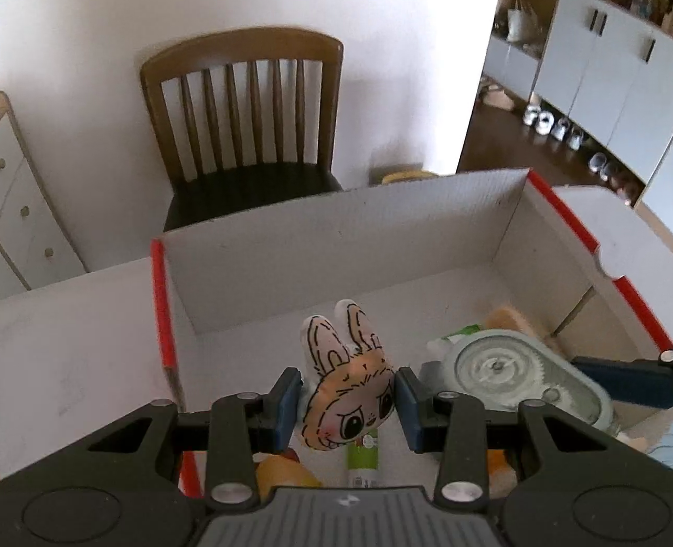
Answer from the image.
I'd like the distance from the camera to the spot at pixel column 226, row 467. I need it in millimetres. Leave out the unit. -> 67
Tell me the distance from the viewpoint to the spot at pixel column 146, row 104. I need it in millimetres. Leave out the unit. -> 780
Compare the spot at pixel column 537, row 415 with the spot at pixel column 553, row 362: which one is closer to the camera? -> spot at pixel column 537, row 415
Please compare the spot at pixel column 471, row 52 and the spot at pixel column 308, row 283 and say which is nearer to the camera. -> spot at pixel column 308, row 283
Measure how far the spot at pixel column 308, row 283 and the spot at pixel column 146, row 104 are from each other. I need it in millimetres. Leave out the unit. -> 765
